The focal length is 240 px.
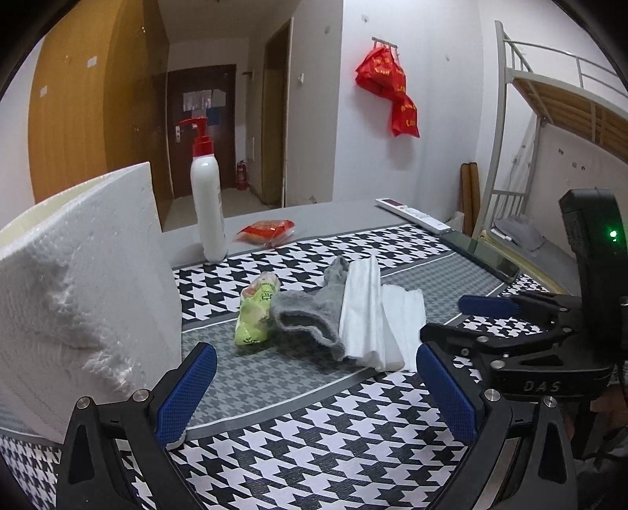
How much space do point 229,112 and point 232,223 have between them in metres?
3.515

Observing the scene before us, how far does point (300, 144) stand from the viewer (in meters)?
1.615

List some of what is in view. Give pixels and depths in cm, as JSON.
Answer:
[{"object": "tabletop", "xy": [314, 451], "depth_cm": 13.2}, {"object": "grey sock", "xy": [310, 314], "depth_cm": 18.7}]

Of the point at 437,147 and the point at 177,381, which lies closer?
the point at 177,381

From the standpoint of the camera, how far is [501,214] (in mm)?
1261

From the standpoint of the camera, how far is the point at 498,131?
2.762 ft

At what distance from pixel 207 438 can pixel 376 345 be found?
150 mm

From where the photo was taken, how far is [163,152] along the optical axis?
8.129 feet

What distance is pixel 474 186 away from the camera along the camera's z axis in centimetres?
184.9

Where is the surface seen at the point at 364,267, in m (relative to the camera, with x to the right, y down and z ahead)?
(0.052, -0.006, 0.254)

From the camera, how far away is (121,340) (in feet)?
0.276

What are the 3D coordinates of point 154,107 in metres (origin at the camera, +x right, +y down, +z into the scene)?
(-1.760, -1.798, 1.708)

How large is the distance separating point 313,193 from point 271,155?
4.216 feet

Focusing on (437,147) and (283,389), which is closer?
(283,389)

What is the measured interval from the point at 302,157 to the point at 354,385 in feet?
5.726

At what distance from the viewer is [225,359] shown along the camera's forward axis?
193 mm

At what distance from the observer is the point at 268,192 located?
2.748 metres

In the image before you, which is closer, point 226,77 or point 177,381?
point 177,381
